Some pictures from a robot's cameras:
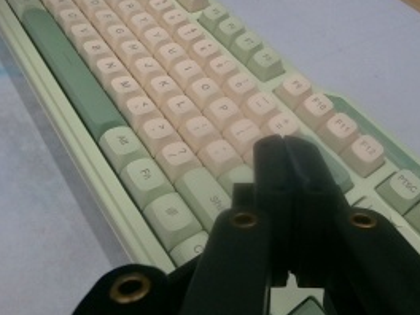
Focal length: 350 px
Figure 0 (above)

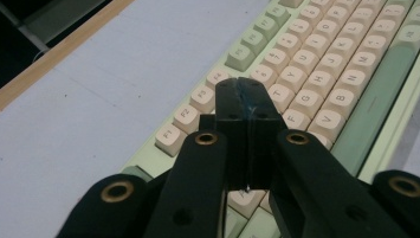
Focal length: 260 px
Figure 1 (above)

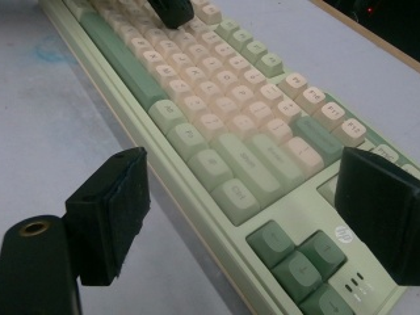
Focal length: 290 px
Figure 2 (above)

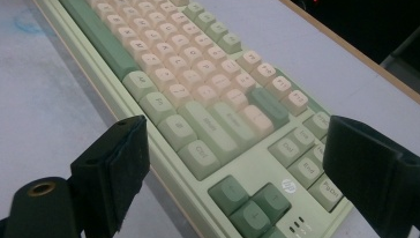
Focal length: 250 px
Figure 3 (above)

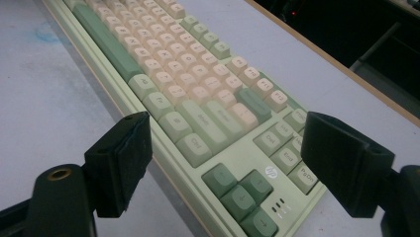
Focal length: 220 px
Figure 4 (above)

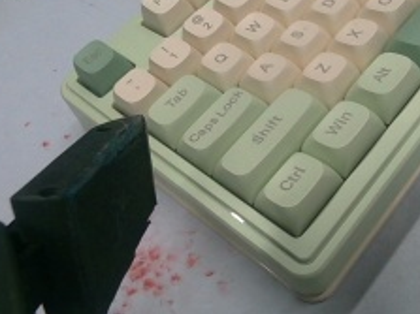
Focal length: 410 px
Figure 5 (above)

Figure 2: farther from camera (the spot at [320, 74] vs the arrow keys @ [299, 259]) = spot at [320, 74]
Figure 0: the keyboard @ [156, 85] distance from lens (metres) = 0.20
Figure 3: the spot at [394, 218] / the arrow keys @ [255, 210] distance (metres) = 0.08
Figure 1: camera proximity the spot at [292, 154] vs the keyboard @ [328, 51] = spot at [292, 154]
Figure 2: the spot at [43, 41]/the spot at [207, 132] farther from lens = spot at [43, 41]
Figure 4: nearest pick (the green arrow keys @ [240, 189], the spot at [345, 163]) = spot at [345, 163]
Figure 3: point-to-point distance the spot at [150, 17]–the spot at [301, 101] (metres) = 0.16
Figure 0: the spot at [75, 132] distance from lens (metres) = 0.19
